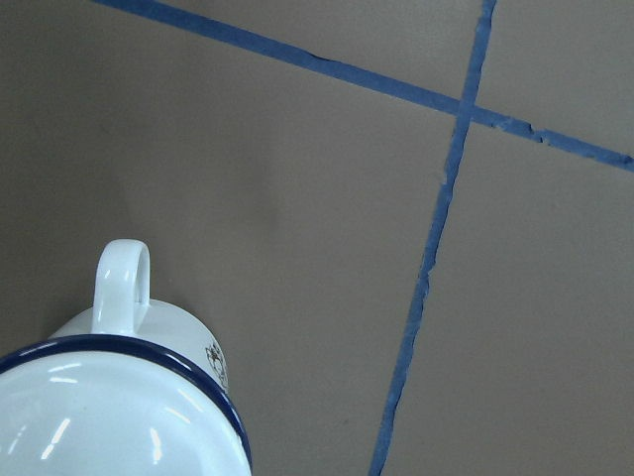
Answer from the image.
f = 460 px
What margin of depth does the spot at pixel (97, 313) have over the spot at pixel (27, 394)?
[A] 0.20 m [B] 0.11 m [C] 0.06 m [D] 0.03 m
[D] 0.03 m
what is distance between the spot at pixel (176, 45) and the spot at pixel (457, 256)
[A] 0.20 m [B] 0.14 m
[A] 0.20 m
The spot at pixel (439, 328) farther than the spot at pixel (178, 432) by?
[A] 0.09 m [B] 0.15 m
[B] 0.15 m
